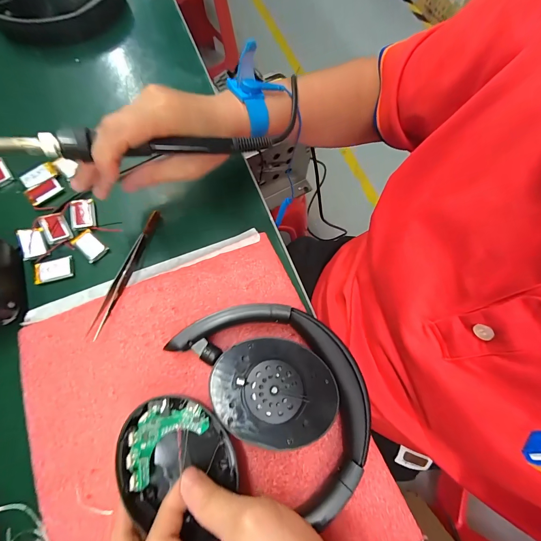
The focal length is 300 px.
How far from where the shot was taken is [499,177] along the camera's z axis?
18.5 cm

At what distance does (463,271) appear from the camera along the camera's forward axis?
0.212 m

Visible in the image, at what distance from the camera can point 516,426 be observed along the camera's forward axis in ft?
0.613

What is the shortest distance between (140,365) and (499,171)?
0.943 feet

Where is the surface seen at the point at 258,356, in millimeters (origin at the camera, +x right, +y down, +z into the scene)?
(-9, 63, 221)

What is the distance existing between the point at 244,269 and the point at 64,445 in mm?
190

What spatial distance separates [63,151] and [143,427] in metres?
0.195

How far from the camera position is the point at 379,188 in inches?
33.75

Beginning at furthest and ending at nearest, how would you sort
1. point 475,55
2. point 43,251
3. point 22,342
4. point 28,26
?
point 28,26
point 43,251
point 22,342
point 475,55

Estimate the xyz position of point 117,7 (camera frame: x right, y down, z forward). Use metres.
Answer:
(-0.197, -0.339, 0.388)

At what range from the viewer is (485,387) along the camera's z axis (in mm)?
203

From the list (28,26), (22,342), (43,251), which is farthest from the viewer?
(28,26)

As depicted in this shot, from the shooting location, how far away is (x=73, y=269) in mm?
273

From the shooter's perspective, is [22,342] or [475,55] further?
[22,342]

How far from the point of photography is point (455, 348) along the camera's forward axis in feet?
0.719

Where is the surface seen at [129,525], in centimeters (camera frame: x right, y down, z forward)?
(-8.7, 15.7, 18.5)

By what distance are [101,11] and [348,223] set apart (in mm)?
707

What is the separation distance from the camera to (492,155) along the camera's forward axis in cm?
18.9

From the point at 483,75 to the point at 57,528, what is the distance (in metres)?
0.422

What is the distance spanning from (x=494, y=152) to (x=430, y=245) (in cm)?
7.3

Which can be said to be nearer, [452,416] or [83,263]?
[452,416]

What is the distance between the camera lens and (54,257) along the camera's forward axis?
275mm

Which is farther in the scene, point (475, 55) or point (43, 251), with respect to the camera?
point (43, 251)
